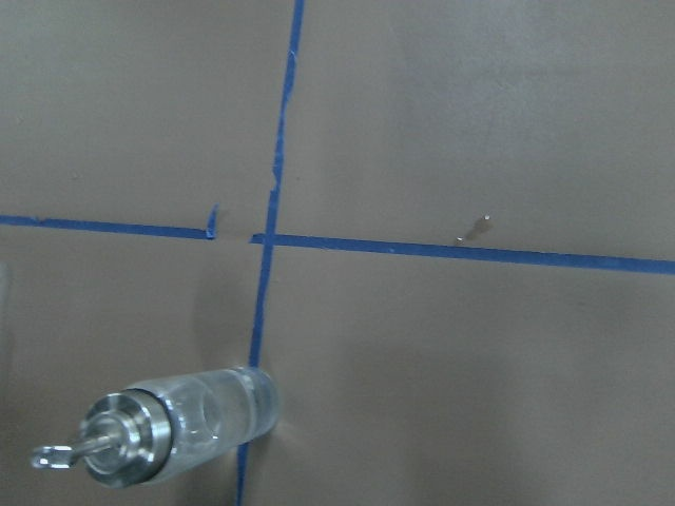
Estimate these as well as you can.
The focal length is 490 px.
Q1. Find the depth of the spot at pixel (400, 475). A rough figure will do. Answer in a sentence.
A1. The distance between the camera and the spot at pixel (400, 475) comes out to 0.39 metres.

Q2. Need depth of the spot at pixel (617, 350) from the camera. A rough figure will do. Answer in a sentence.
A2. The estimated depth of the spot at pixel (617, 350) from the camera is 0.36 metres.

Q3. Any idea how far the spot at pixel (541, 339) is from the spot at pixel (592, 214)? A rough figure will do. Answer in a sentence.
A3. The vector from the spot at pixel (541, 339) to the spot at pixel (592, 214) has a length of 0.11 metres.

